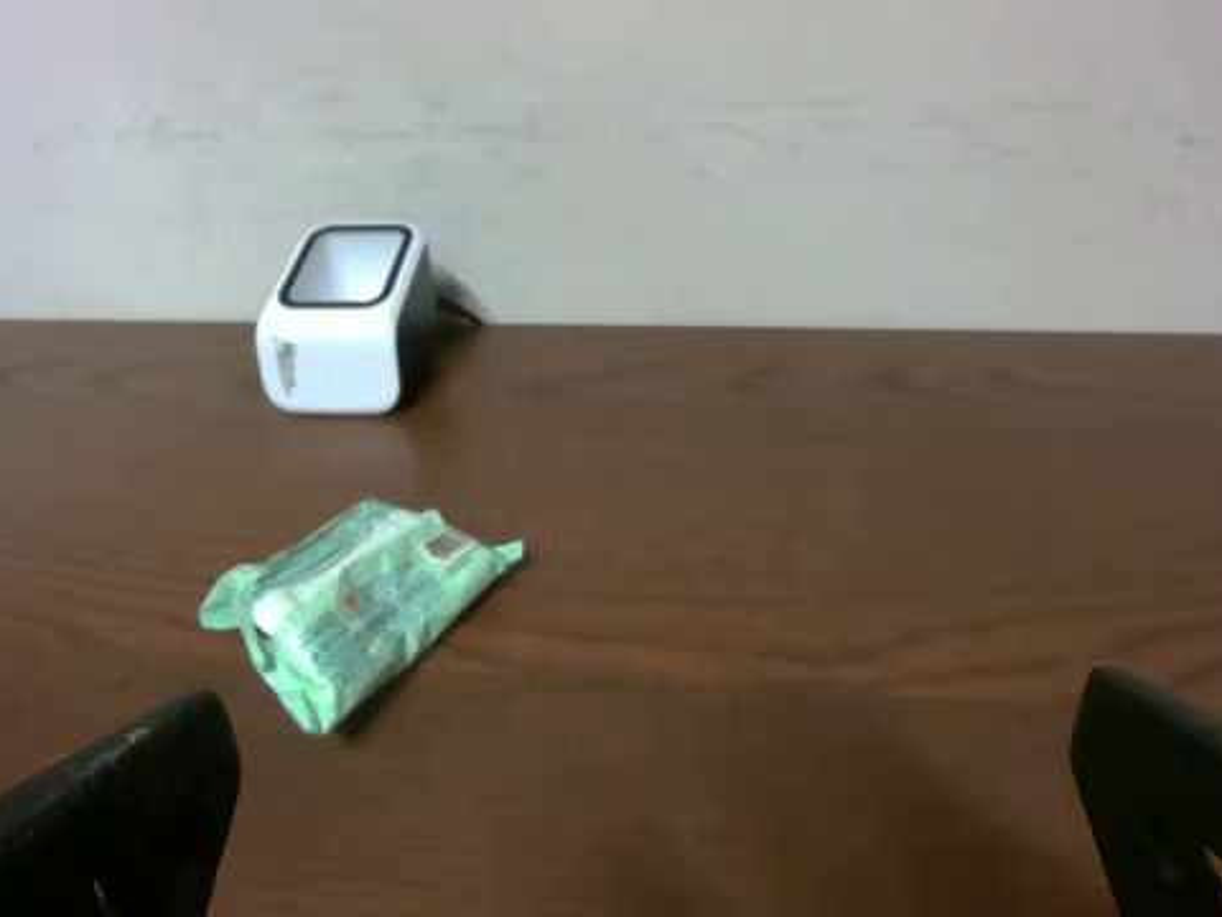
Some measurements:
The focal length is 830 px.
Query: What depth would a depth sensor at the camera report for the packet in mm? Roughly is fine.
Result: 305 mm
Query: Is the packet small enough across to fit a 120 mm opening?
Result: yes
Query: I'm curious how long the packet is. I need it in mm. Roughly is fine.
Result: 98 mm
